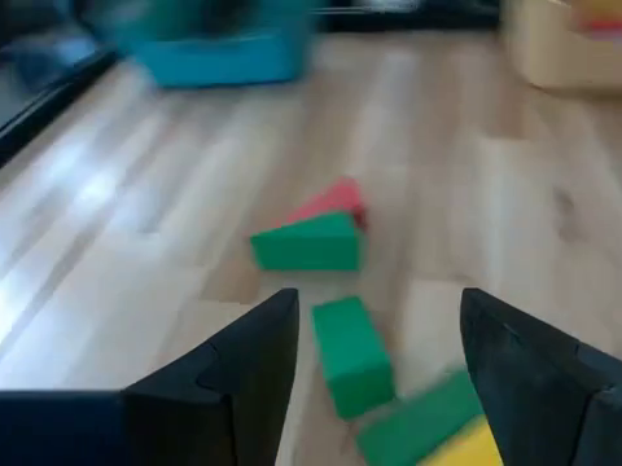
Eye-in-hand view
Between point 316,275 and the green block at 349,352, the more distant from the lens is point 316,275.
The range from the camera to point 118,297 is 27 cm.
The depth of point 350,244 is 24 cm.
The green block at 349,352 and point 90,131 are 35 cm apart.
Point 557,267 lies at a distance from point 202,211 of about 24 cm.
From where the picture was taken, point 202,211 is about 31 cm away.
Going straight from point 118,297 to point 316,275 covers 12 cm.
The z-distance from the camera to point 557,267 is 23 cm.
